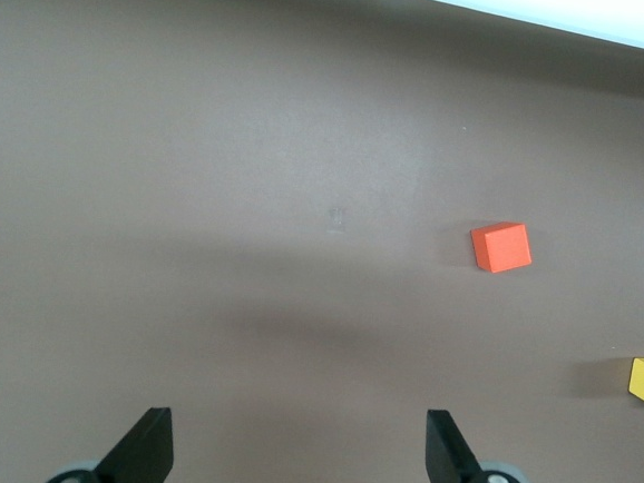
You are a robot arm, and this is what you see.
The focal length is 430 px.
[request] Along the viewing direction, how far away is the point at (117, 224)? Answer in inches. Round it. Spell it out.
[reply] Twenty-two inches.
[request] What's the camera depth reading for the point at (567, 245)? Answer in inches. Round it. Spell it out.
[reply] Twenty-two inches.
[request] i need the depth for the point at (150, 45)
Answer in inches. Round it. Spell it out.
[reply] Twenty-one inches.
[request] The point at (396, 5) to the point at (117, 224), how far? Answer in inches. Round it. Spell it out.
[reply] Seventeen inches.
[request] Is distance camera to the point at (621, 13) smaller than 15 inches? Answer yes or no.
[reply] No.
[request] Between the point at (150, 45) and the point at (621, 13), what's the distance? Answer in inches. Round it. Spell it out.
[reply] Twenty-two inches.
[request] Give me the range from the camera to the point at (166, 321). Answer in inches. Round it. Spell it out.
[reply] Twenty-two inches.
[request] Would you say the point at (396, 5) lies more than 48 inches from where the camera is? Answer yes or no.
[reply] No.
